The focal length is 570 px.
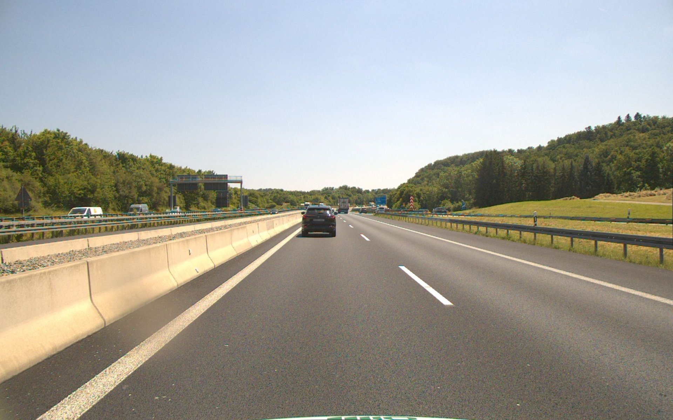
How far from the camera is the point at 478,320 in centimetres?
773

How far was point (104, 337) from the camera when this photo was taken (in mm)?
6567

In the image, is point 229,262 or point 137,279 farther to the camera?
point 229,262

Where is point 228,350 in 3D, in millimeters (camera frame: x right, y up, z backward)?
(-1210, -1463, -6036)

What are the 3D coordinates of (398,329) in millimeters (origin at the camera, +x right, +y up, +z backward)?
(711, -1491, -7204)

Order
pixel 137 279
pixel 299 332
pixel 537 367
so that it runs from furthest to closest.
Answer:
pixel 137 279, pixel 299 332, pixel 537 367

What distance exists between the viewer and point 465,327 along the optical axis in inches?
283

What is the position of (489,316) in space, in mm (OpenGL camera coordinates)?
(2092, -1486, -8032)

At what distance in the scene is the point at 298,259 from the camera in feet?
54.3

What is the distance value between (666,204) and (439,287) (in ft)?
242

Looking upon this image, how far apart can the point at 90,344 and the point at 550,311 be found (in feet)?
20.6

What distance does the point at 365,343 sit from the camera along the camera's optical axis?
6301 millimetres

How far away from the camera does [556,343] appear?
6.39m

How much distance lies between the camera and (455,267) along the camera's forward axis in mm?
14414

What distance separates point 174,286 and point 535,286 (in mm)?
6893

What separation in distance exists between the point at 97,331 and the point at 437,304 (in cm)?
501

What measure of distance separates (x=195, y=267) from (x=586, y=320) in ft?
26.0

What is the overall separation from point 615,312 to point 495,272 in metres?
5.13

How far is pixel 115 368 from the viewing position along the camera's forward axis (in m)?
5.31

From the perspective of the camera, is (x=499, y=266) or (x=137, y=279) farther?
(x=499, y=266)

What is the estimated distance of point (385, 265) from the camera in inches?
589

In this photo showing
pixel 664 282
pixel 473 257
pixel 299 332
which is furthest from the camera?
pixel 473 257

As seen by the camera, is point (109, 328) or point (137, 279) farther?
point (137, 279)
